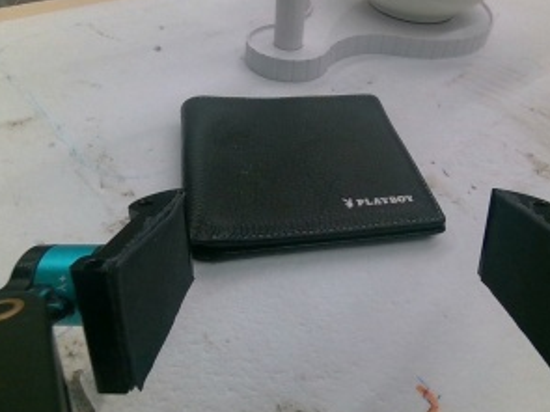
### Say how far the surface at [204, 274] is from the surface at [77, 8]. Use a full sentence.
Measured in 3D, the distance from the surface at [204, 274] to the surface at [77, 8] is 10.8 in.

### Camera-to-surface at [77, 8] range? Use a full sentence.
The z-distance from the camera to the surface at [77, 8] is 12.9 in.

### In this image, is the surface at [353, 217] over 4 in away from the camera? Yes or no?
yes

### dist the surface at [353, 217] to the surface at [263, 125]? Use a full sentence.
A string stretched from the surface at [353, 217] to the surface at [263, 125] would measure 2.9 in.

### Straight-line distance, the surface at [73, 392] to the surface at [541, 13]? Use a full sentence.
The surface at [73, 392] and the surface at [541, 13] sit about 19.8 in from each other.

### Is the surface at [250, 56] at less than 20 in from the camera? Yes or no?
yes

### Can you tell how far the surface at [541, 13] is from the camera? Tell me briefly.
The surface at [541, 13] sits 15.7 in from the camera.

